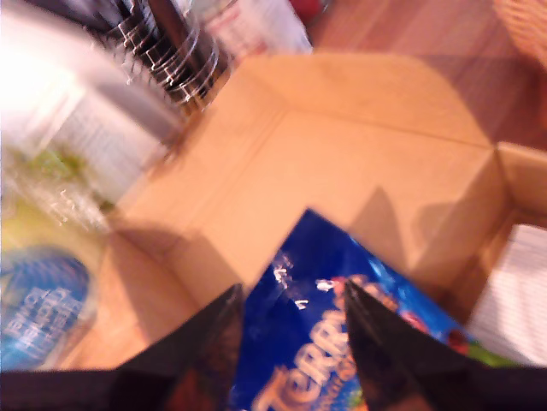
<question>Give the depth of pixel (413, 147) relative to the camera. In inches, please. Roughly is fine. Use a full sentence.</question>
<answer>In camera coordinates, pixel (413, 147) has a depth of 10 inches.</answer>
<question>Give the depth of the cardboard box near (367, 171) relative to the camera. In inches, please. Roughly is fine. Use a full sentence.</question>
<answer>In camera coordinates, the cardboard box near (367, 171) has a depth of 10 inches.</answer>
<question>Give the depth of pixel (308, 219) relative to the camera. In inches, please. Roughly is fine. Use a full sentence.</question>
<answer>In camera coordinates, pixel (308, 219) has a depth of 9 inches.</answer>
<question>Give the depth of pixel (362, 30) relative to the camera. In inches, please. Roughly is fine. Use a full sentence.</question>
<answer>In camera coordinates, pixel (362, 30) has a depth of 17 inches.</answer>
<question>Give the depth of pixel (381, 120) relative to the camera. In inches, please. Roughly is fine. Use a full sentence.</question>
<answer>In camera coordinates, pixel (381, 120) has a depth of 11 inches.</answer>
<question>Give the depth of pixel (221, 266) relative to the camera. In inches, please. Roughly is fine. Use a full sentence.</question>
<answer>In camera coordinates, pixel (221, 266) has a depth of 12 inches.</answer>
